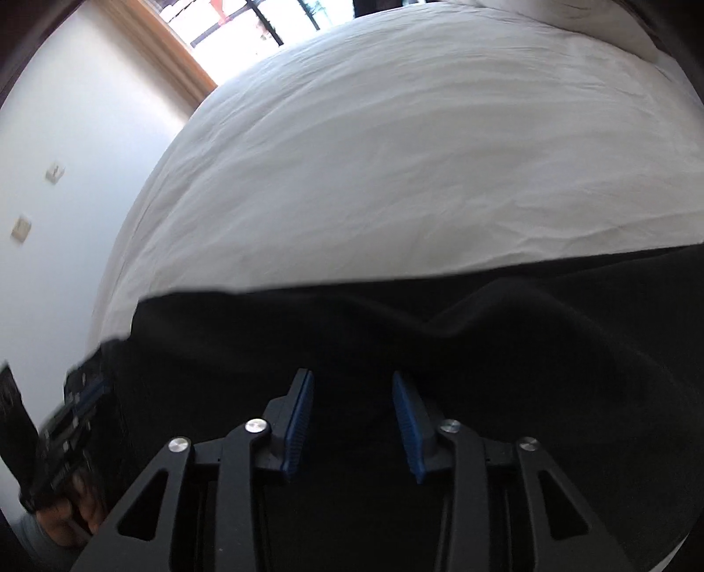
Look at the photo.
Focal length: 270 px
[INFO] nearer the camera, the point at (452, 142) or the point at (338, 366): point at (338, 366)
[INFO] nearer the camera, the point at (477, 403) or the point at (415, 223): point at (477, 403)
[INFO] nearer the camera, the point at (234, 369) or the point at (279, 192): point at (234, 369)
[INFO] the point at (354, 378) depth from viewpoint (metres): 0.129
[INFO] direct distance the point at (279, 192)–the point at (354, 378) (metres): 0.182
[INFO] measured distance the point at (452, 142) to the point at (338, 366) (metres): 0.194
